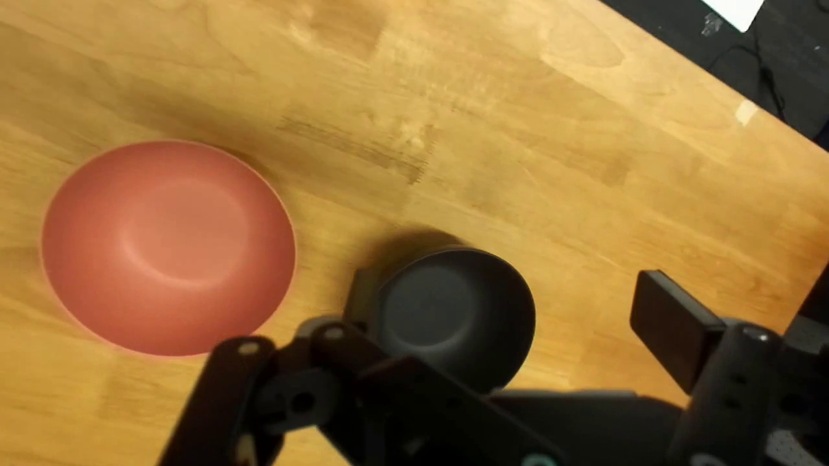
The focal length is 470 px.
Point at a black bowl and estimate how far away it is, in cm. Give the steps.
Location: (447, 304)
Edges: (387, 279), (530, 343)
Size in pixels = sqrt((530 - 387)^2 + (343 - 279)^2) = 157 px
Actual size ≈ 15.4 cm
Depth = focal length * actual size / size in pixels = 470 * 15.4 / 157 = 46.1 cm
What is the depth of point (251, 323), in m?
0.386
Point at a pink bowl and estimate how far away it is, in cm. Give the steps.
Location: (171, 246)
Edges: (168, 141), (168, 356)
Size in pixels = 356 - 141 = 215 px
Actual size ≈ 16.6 cm
Depth = focal length * actual size / size in pixels = 470 * 16.6 / 215 = 36.3 cm
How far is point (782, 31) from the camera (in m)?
1.422
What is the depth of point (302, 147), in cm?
41.1
